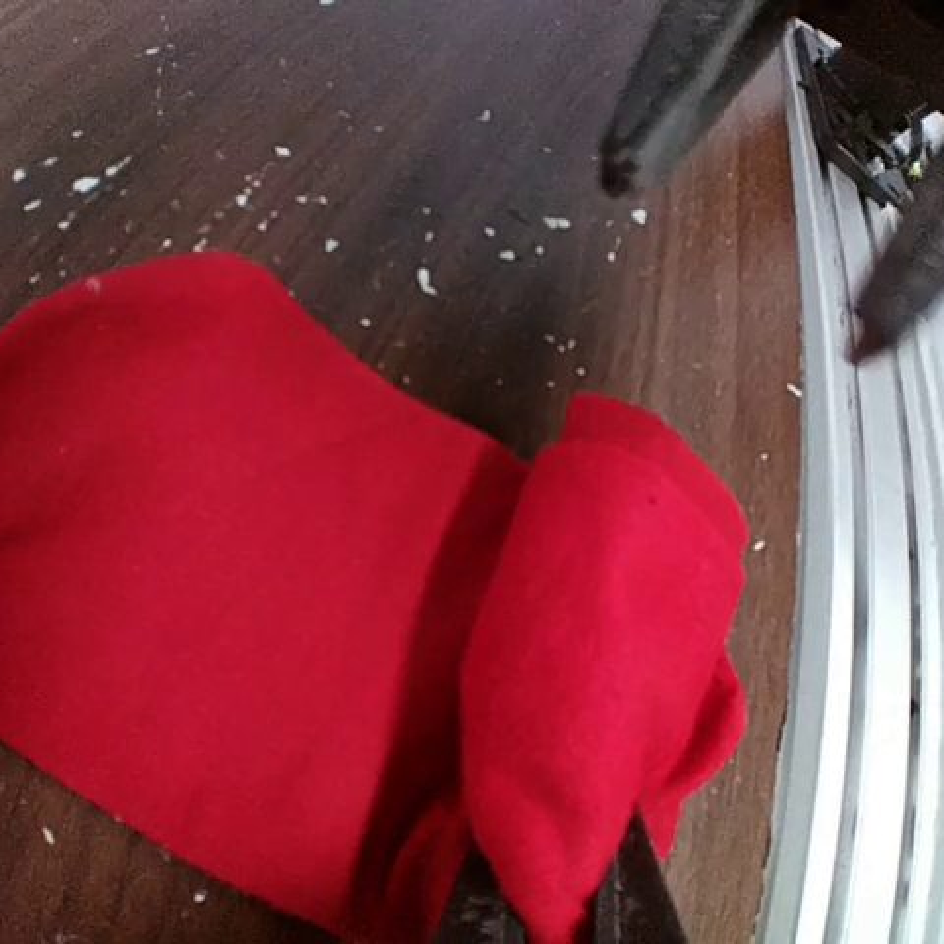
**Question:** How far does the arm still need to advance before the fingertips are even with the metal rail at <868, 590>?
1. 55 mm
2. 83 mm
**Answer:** 2

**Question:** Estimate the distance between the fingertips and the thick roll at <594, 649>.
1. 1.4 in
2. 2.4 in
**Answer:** 1

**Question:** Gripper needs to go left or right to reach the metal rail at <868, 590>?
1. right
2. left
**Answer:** 1

